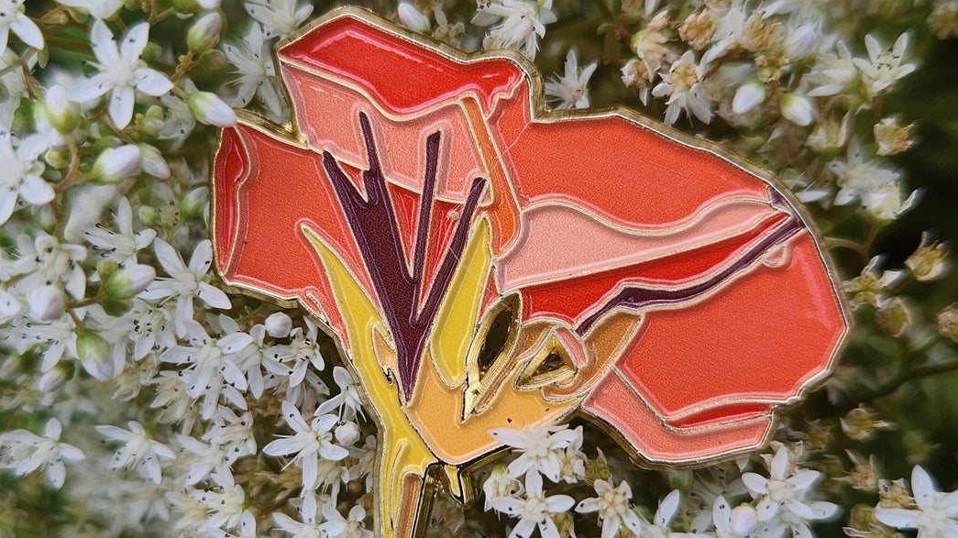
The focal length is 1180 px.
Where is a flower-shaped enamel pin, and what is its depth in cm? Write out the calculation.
Pixel: (515, 269)
Edge pixels: (213, 163), (817, 380)
Apparent size = √((817 − 213)² + (380 − 163)²) = 642 px
Physical size ≈ 4.7 cm
Depth = focal length × physical size / apparent size = 1180 × 4.7 / 642 = 8.6 cm
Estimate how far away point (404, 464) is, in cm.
8.9
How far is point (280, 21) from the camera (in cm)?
9.4
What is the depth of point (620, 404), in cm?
8.6
